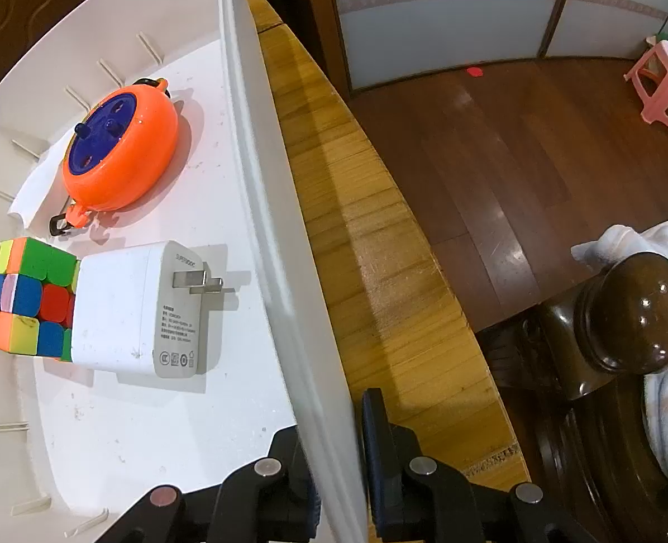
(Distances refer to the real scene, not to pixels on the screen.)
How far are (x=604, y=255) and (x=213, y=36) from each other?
409 mm

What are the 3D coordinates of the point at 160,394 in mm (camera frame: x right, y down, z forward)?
(-80, 54, 137)

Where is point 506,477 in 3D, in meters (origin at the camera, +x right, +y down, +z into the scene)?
(0.069, 0.081, 0.107)

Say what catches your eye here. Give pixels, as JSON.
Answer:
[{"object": "white tray", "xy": [256, 151]}]

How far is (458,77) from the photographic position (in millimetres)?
939

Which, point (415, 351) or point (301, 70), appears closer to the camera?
point (415, 351)

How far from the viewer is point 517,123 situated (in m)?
0.868

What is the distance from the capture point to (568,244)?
75.0 centimetres

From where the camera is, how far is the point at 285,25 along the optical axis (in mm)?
197

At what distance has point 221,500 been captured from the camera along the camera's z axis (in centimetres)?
6.1

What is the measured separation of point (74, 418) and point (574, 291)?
445mm

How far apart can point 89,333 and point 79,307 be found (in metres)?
0.015

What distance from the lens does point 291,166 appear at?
160mm

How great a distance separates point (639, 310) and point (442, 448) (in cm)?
23.0

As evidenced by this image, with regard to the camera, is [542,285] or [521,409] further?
[542,285]

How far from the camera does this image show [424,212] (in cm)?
83.3

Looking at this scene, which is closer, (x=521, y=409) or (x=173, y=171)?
(x=173, y=171)

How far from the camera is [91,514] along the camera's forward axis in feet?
0.411
